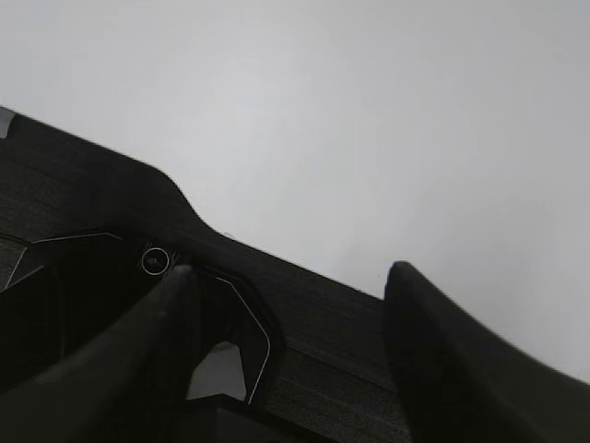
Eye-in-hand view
Looking through the camera, the spot at pixel [89, 69] is about 29.9 centimetres away.
The real-world distance between the spot at pixel [435, 369] and the spot at pixel [218, 159] is approximately 22.5 centimetres.
From where the picture was taken, the spot at pixel [160, 77] is about 29.7 centimetres away.
The vector from the spot at pixel [89, 69] to the spot at pixel [160, 77] has a length of 4.7 centimetres.
The actual distance between the spot at pixel [133, 365] and the spot at pixel [223, 124] is close to 23.1 centimetres.
The spot at pixel [435, 369] sits 8.5 centimetres from the camera.
Looking through the camera, the spot at pixel [133, 365] is about 7.6 centimetres away.
The distance between the lens and the spot at pixel [85, 122] is 29.5 centimetres.
